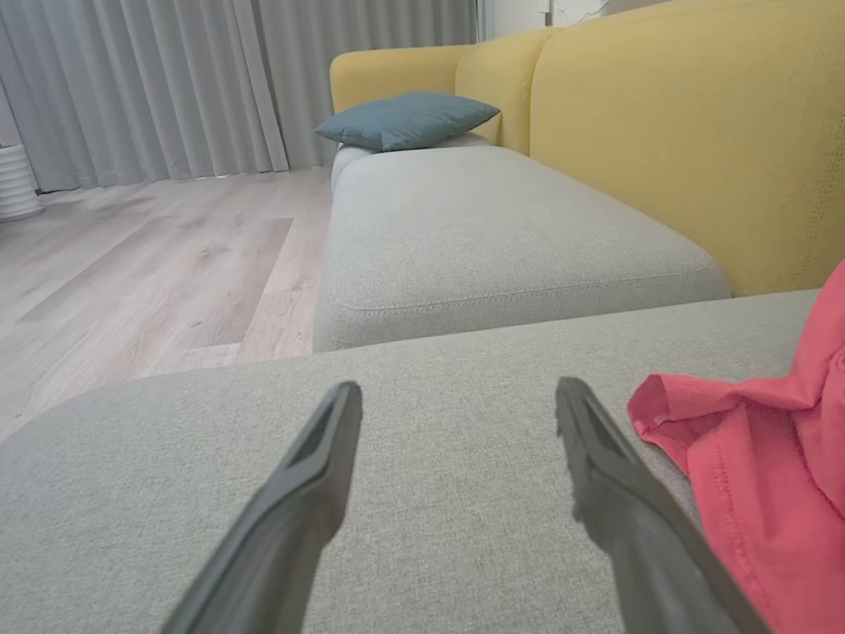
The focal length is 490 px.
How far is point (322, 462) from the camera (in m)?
0.079
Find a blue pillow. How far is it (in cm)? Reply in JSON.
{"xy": [406, 119], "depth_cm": 156.6}
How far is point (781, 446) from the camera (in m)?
0.250
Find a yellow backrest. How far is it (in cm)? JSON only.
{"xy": [768, 119], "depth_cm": 61.0}
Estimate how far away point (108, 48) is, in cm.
293.2
